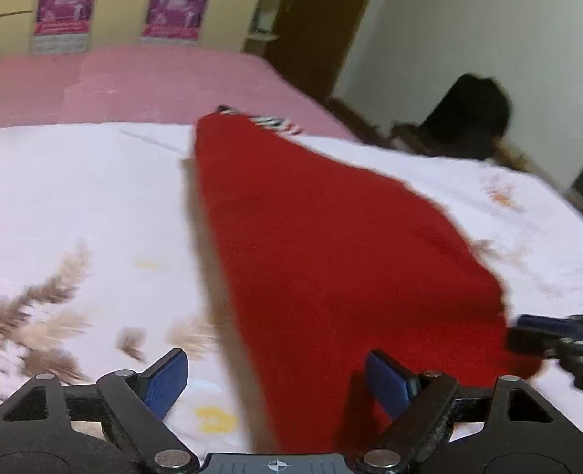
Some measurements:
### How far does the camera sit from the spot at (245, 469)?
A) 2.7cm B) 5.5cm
B

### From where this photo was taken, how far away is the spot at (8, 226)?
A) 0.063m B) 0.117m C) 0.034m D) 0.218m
D

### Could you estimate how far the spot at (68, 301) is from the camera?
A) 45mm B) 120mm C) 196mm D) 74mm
C

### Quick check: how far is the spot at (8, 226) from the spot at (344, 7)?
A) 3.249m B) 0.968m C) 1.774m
A

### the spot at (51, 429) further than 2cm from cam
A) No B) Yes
B

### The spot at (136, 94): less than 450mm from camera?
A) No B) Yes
A

